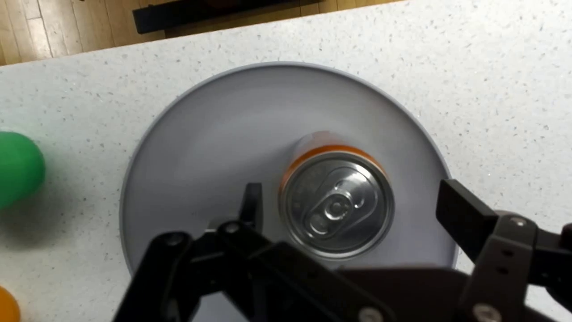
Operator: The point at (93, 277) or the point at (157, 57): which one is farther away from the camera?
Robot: The point at (93, 277).
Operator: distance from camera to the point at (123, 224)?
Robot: 26.6 centimetres.
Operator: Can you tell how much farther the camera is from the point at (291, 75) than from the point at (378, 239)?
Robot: 8.2 centimetres.
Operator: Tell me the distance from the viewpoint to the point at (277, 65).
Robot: 23.2 centimetres.
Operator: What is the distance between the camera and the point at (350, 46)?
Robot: 24.1 centimetres.
